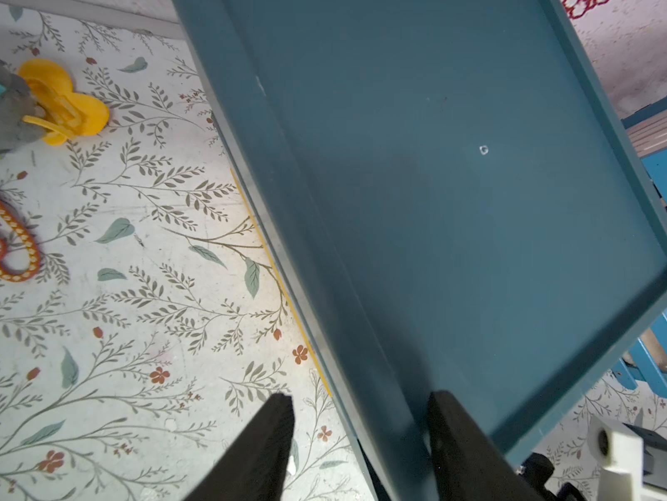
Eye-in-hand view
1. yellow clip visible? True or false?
true
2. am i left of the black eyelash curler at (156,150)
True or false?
This image doesn't seem to have a black eyelash curler in it.
